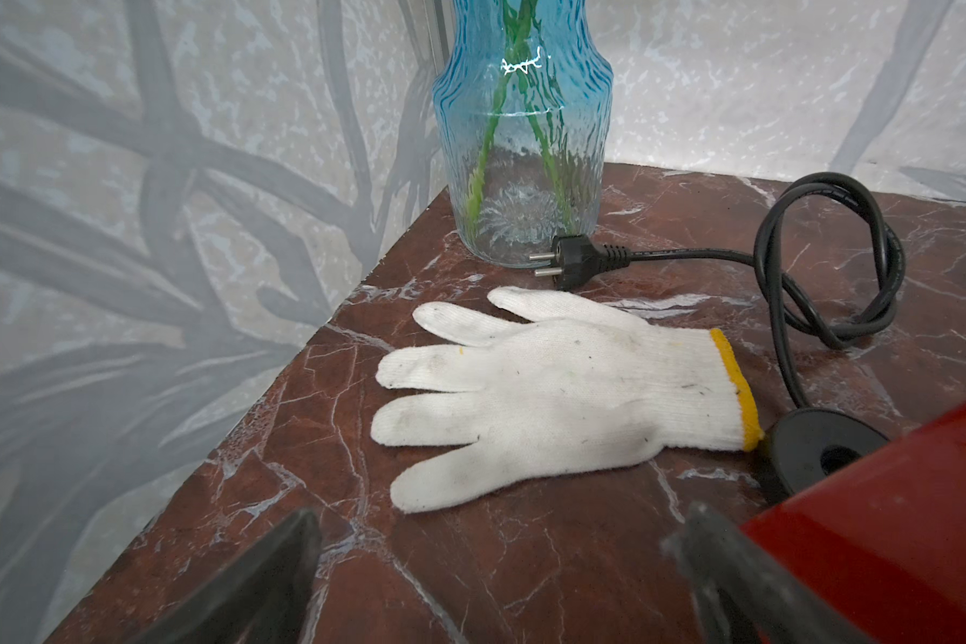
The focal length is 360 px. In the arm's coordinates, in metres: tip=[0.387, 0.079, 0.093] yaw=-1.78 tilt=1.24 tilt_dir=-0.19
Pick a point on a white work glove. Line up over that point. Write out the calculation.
White work glove: at (576, 391)
Going straight down, the gripper lands at: (513, 590)
Offset right in the image ≈ 0.038 m
Offset up in the image ≈ 0.086 m
Image right, in the arm's axes = (cos(yaw), sin(yaw)) = (cos(-1.78), sin(-1.78)) = (-0.208, -0.978)
Image up, in the arm's axes = (-sin(yaw), cos(yaw)) = (0.978, -0.208)
Move = offset right × image right + offset up × image up = 0.038 × (-0.208, -0.978) + 0.086 × (0.978, -0.208) = (0.076, -0.055) m
Goal = tip + move = (0.387, 0.079) + (0.076, -0.055) = (0.463, 0.024) m
Length of the move = √(0.076² + (-0.055)²) = 0.094 m
Lined up already (within 0.02 m)? 0.094 ≥ 0.02, so no
